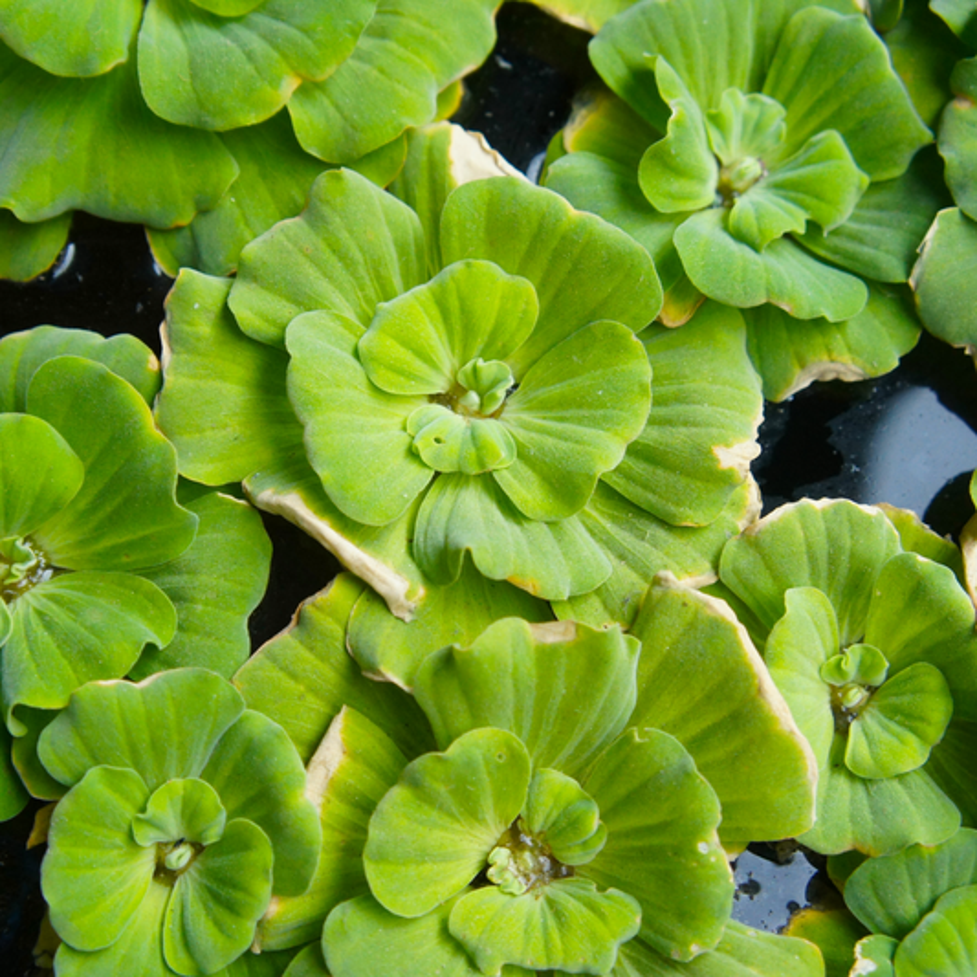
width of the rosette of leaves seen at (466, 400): 127 mm
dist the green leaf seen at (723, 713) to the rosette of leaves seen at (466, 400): 83 mm
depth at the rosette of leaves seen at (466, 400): 314 mm
